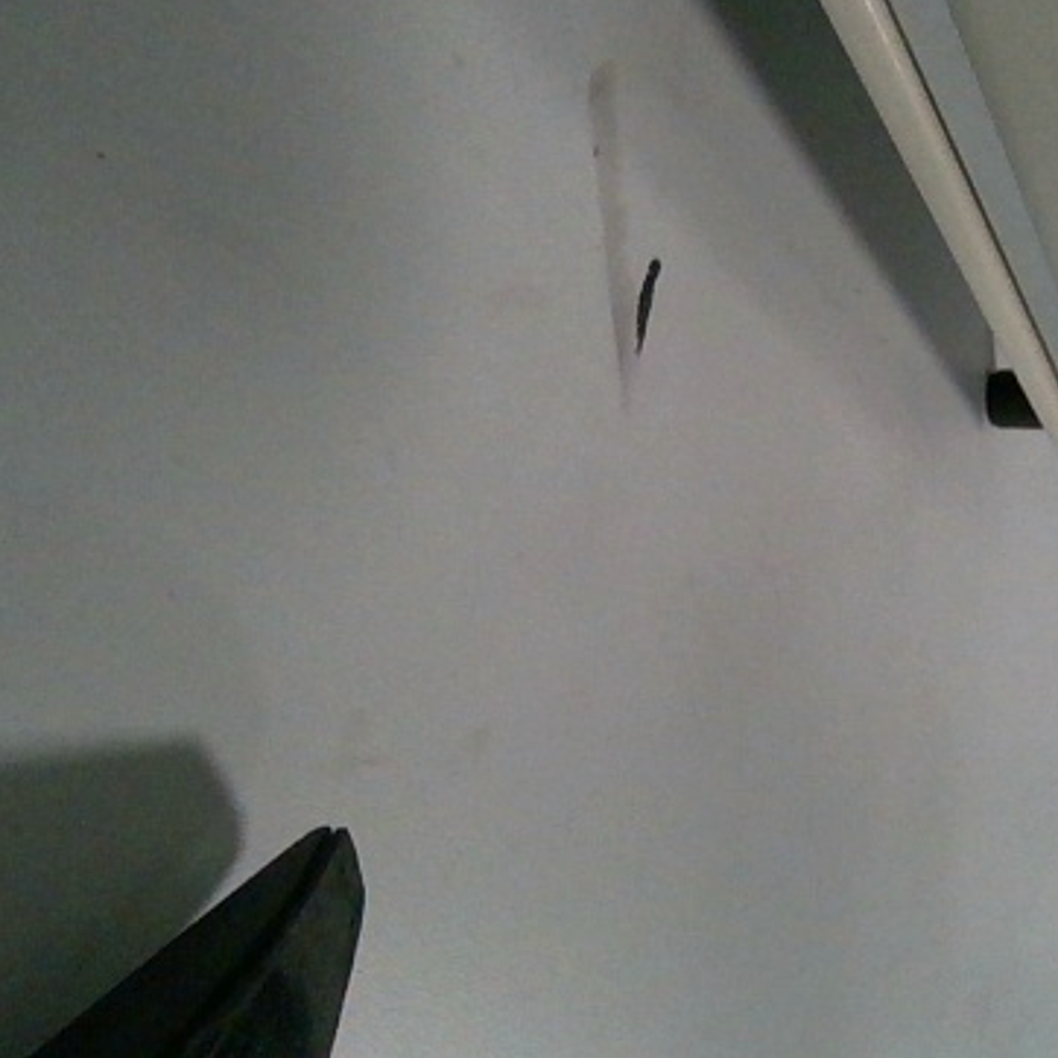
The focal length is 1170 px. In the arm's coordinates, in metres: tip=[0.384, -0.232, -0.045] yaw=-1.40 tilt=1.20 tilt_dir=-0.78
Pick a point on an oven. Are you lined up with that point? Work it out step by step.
Oven: pixel (1053, 135)
Where the gripper would land if lowered vertically: (365, 793)
Offset right in the picture ≈ 0.068 m
Offset up in the picture ≈ 0.089 m
Picture right, in the arm's axes = (cos(yaw), sin(yaw)) = (cos(-1.40), sin(-1.40)) = (0.170, -0.985)
Picture up, in the arm's axes = (-sin(yaw), cos(yaw)) = (0.985, 0.170)
Move = offset right * picture right + offset up * picture up = 0.068 * (0.170, -0.985) + 0.089 * (0.985, 0.170) = (0.099, -0.052) m
Target = tip + move = (0.384, -0.232) + (0.099, -0.052) = (0.483, -0.284) m
Distance to move = sqrt(0.099^2 + (-0.052)^2) = 0.112 m
Lined up (within 0.02 m)? 0.112 >= 0.02, so no
